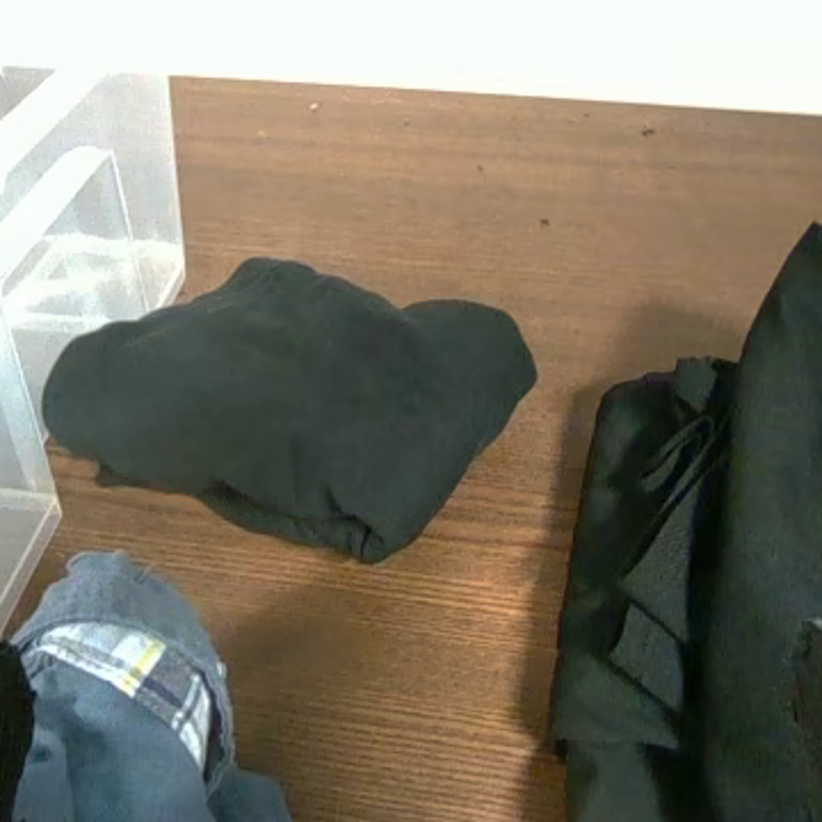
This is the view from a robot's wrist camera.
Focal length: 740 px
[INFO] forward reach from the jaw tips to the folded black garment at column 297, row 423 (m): 0.166
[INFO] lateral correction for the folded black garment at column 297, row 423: left
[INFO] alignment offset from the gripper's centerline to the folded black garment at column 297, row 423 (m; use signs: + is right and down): [-0.030, 0.044]
